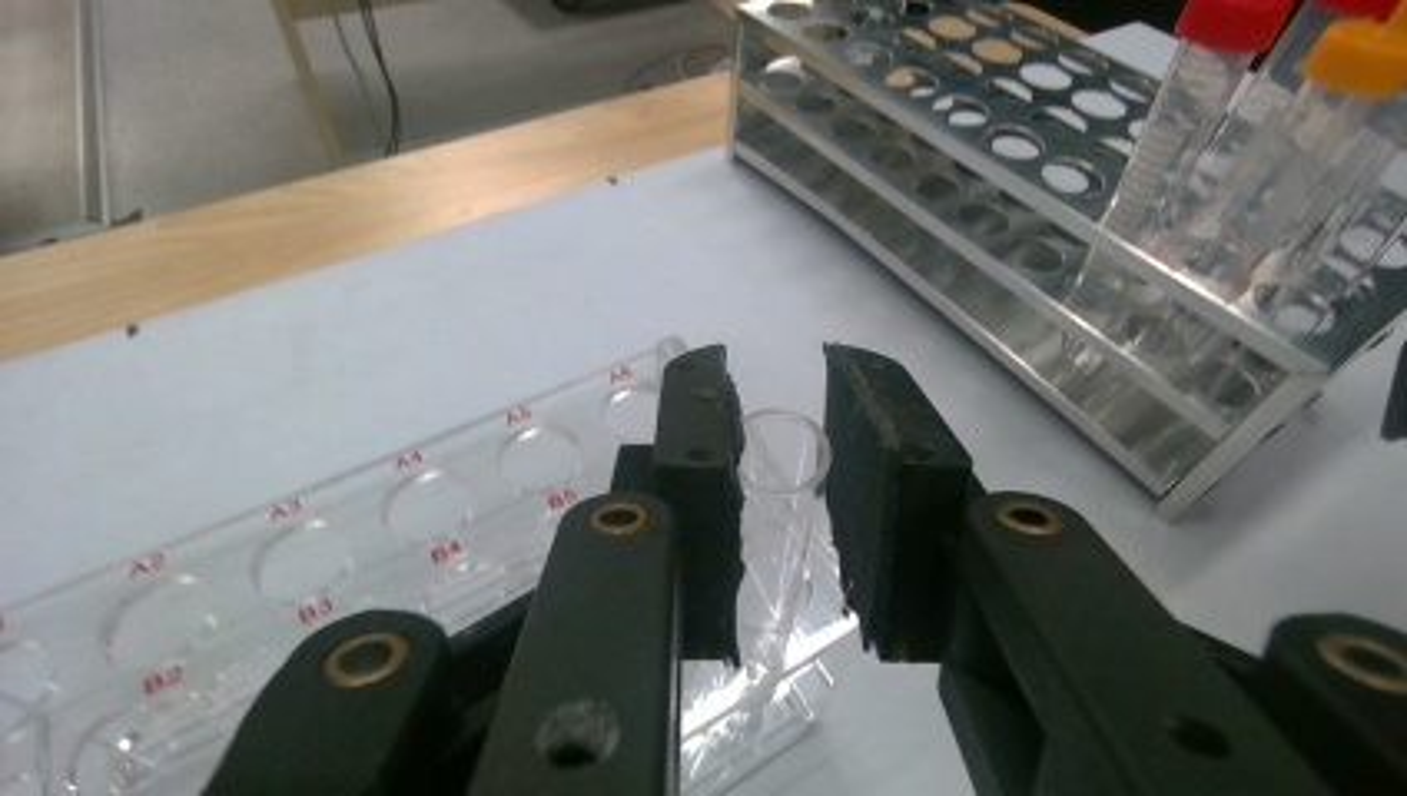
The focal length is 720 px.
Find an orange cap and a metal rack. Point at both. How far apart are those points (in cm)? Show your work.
Orange cap: at (1355, 61), depth ≈ 17.0 cm
Metal rack: at (934, 121), depth ≈ 24.3 cm
Gap across the image ≈ 7.8 cm
Depth gap = 24.3 - 17.0 = 7.3 cm
Distance = √(gap across the image² + depth gap²) = √(7.8² + 7.3²) = 10.7 cm
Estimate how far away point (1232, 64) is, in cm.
17.3
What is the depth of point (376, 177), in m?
0.37
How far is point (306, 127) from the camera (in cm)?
166.8
